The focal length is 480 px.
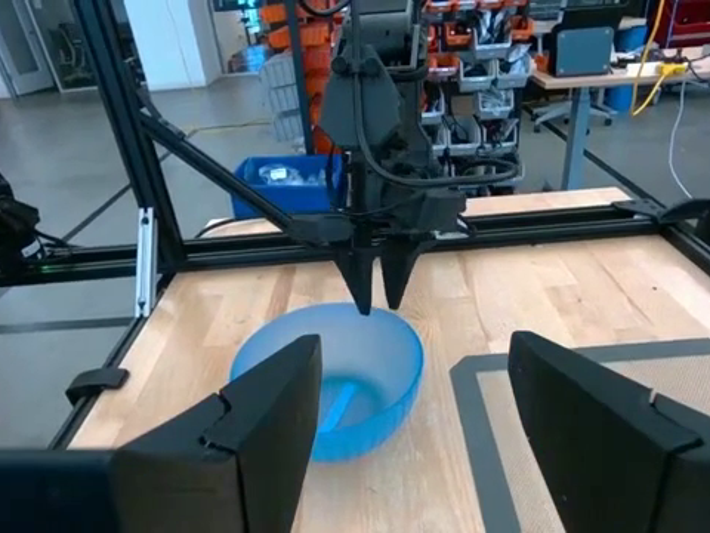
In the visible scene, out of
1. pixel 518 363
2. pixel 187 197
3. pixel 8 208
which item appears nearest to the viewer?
pixel 518 363

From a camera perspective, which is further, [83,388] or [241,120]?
[241,120]

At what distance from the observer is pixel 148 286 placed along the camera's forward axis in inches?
25.41

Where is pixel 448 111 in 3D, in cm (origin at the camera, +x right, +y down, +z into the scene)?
(45.0, -73.9, 227.1)

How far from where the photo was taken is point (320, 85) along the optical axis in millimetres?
2590

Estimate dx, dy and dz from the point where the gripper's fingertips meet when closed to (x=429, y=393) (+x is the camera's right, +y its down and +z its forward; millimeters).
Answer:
(60, 105, 358)

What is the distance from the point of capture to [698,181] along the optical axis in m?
2.922

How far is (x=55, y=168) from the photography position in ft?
13.636

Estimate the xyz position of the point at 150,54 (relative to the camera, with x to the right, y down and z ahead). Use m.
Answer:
(-2.341, -2.428, 5.496)

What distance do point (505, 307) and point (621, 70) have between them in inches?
82.57

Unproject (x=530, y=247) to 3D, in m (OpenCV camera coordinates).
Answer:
(0.256, -0.027, 0.689)

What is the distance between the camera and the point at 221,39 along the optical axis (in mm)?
5796

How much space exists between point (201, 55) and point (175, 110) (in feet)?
2.787

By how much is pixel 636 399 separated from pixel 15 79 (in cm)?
724.9

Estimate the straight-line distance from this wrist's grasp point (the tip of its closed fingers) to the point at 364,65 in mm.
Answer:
293

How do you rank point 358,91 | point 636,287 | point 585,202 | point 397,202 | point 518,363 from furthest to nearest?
point 585,202, point 636,287, point 397,202, point 358,91, point 518,363

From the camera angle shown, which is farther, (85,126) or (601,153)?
(85,126)

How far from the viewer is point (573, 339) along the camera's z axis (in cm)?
51.1

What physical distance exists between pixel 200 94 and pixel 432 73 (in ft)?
14.166

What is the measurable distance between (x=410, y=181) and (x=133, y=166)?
422 millimetres

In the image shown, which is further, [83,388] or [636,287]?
[636,287]

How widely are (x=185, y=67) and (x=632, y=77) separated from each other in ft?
16.355

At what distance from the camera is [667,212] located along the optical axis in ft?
2.203

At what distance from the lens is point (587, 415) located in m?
0.073

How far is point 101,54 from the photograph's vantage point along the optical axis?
570 millimetres

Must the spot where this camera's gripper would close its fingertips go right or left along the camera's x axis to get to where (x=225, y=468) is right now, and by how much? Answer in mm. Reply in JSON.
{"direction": "left", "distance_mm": 28}

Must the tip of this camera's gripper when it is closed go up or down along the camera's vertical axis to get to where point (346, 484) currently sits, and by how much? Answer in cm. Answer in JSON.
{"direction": "down", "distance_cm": 15.9}
